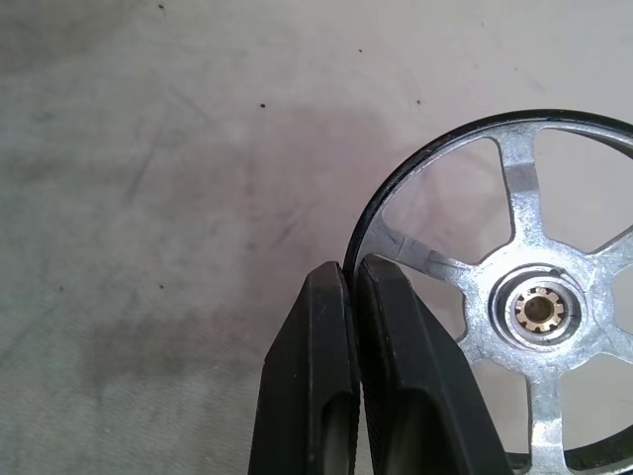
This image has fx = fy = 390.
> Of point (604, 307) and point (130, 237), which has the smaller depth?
Looks like point (604, 307).
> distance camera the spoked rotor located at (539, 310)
The camera is 0.094 metres from the spoked rotor located at (539, 310).
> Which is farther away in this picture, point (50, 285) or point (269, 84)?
I'd go with point (269, 84).
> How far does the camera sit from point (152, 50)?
Estimated at 0.137 metres.
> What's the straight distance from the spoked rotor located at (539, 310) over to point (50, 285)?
Close to 0.128 metres.
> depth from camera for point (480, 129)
About 0.089 metres from the camera.
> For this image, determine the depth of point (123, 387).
Point (123, 387) sits about 0.105 metres away.
